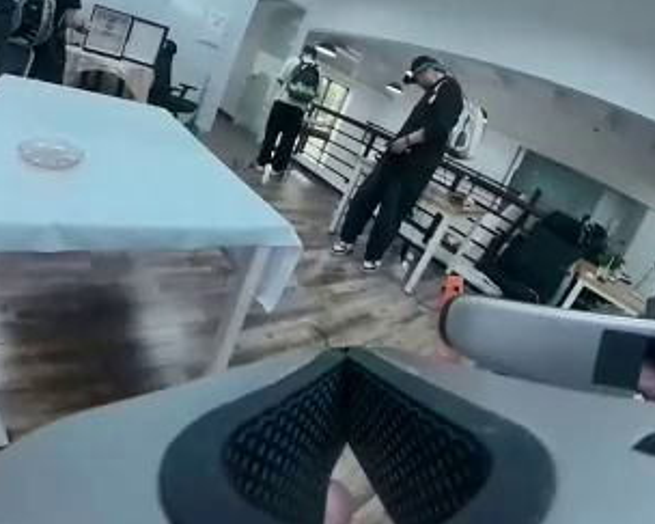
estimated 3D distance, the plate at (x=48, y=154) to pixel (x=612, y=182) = 4.96 meters
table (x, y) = (x=117, y=188)
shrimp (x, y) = not in the image
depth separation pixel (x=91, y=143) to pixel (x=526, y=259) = 1.85 meters
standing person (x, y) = (x=408, y=156)
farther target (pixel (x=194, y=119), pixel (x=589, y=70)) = pixel (x=194, y=119)
